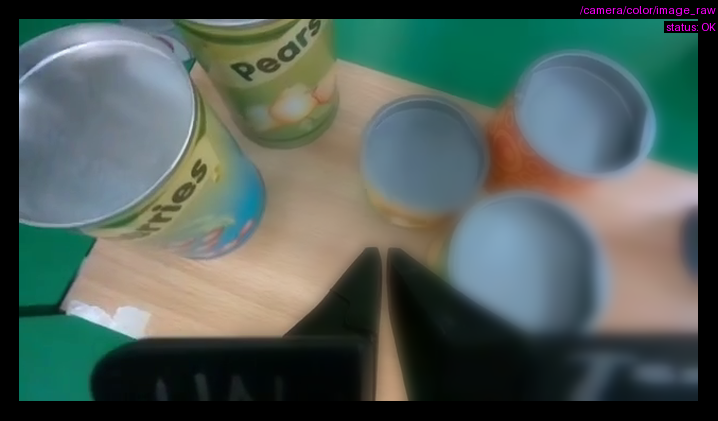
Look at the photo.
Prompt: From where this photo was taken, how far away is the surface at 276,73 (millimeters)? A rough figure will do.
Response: Roughly 138 mm from the viewpoint.

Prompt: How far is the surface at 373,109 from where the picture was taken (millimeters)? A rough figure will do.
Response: Approximately 215 mm.

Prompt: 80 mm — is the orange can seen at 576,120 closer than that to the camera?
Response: No

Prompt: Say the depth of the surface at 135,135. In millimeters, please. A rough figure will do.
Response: About 107 mm from the camera.

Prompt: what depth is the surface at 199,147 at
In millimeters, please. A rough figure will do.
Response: 112 mm from the camera.

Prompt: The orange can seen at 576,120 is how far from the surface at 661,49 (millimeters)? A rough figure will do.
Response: The distance is about 215 mm.

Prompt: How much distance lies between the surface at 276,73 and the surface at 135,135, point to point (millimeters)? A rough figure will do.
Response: It comes to 58 mm.

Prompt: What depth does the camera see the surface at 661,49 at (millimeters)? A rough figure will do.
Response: It's about 285 mm away.

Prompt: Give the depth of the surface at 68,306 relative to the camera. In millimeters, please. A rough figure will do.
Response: Looks like 182 mm.

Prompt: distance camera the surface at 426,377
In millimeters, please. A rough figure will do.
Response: Close to 67 mm.

